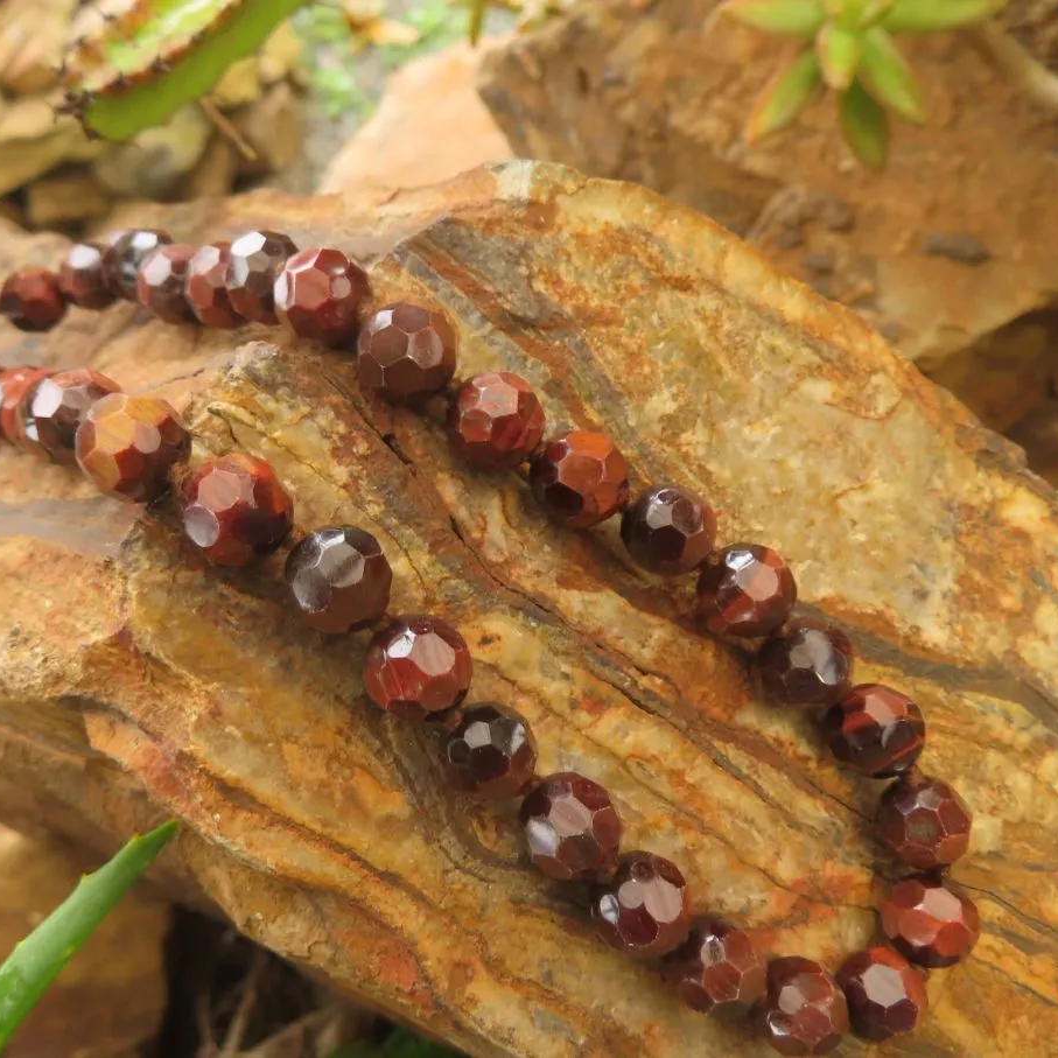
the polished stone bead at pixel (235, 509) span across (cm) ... 1.2
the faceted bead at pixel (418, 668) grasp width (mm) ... 12
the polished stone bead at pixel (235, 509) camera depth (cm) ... 16.2
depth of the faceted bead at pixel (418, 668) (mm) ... 166
